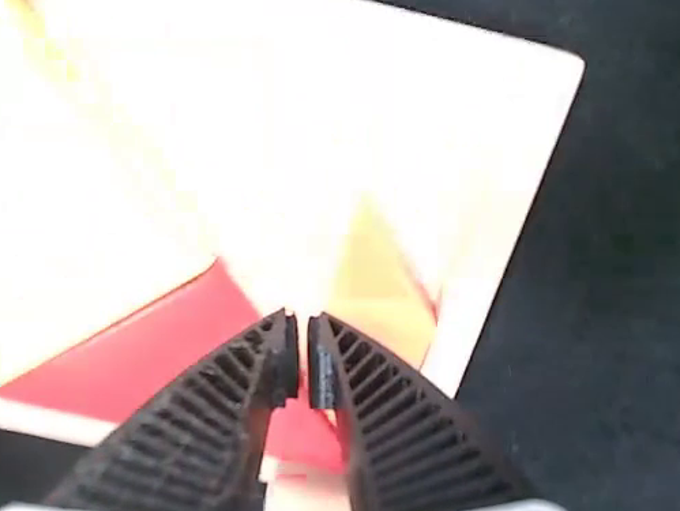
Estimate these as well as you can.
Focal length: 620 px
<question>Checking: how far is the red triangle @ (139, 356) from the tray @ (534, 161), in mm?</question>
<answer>105 mm</answer>
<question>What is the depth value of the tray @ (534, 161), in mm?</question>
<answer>128 mm</answer>
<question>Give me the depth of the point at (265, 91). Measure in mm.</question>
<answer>127 mm</answer>
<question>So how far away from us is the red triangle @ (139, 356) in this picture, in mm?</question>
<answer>156 mm</answer>
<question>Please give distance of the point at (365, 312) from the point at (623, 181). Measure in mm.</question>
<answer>63 mm</answer>
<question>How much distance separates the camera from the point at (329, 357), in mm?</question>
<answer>117 mm</answer>
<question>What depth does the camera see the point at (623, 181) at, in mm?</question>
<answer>131 mm</answer>
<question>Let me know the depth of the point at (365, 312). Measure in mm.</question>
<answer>147 mm</answer>
